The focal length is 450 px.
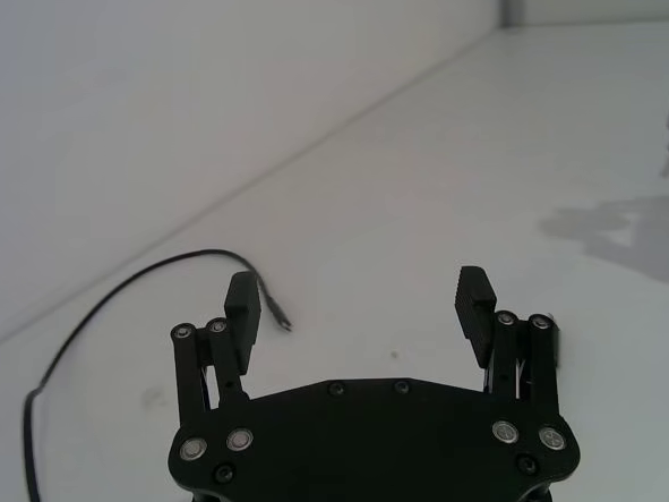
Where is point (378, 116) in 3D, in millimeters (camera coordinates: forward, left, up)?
(715, -71, 215)

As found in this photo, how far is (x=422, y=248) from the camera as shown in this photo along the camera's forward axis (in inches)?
16.36

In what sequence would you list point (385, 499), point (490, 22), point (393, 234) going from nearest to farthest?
1. point (385, 499)
2. point (393, 234)
3. point (490, 22)

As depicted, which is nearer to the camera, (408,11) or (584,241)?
(584,241)

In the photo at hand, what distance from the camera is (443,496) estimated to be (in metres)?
0.094

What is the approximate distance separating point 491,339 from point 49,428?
37.9 centimetres

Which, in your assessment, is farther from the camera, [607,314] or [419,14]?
[419,14]

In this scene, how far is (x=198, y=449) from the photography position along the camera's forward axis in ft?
0.352

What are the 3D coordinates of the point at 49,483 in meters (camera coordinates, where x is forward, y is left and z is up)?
(0.328, 0.212, -0.172)

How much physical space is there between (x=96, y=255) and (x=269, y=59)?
1.072 feet

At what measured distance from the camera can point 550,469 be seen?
9.7cm

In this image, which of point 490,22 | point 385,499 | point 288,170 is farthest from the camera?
point 490,22

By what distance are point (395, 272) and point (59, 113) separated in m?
0.349

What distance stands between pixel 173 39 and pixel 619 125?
0.492 metres

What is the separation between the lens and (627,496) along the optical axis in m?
0.213

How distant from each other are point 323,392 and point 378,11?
72.2cm

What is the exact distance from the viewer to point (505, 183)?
1.505 ft

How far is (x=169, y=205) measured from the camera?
0.537 m

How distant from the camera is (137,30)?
1.500 feet

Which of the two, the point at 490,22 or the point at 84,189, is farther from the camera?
the point at 490,22

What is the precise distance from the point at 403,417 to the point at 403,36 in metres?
0.773

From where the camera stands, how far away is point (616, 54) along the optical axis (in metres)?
0.623

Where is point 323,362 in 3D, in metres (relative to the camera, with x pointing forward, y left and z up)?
(0.343, 0.009, -0.086)
